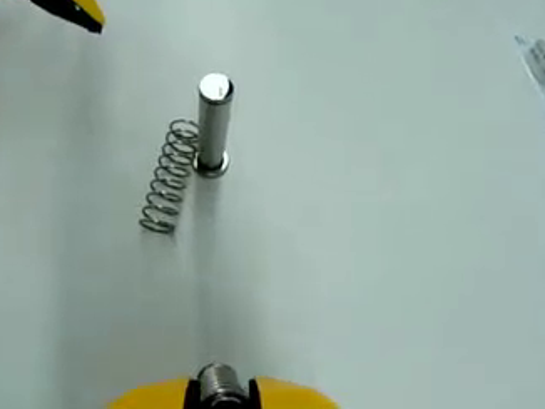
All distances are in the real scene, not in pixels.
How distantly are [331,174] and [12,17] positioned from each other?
0.790ft

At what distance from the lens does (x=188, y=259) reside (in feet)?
0.48

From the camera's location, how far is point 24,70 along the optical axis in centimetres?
16.1

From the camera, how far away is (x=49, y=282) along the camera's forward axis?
13.0 cm

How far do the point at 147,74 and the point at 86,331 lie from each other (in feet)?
0.44

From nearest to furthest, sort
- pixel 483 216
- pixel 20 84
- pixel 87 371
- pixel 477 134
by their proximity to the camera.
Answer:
pixel 87 371, pixel 20 84, pixel 483 216, pixel 477 134

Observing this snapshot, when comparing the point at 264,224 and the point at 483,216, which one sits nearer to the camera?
the point at 264,224

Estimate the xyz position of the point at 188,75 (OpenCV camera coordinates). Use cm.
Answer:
(-4.4, -7.0, 17.8)

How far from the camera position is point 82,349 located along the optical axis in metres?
0.12

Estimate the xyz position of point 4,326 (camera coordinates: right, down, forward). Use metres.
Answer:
(-0.119, 0.055, 0.117)

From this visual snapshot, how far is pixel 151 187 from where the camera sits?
0.495 feet

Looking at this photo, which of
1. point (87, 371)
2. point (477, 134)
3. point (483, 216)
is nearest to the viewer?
point (87, 371)

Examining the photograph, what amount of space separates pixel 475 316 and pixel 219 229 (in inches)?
5.82

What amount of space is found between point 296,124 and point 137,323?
12.3 centimetres

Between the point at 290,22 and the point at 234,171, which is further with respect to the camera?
the point at 290,22

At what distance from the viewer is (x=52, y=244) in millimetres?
135

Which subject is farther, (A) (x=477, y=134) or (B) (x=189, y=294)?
(A) (x=477, y=134)

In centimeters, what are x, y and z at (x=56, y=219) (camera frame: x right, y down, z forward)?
(-9.8, 0.7, 13.9)

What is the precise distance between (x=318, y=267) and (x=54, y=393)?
13.2 centimetres

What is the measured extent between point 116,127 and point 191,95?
0.04m

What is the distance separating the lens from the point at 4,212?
13.4cm

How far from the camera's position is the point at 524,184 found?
20.9cm

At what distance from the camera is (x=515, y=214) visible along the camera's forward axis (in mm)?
197
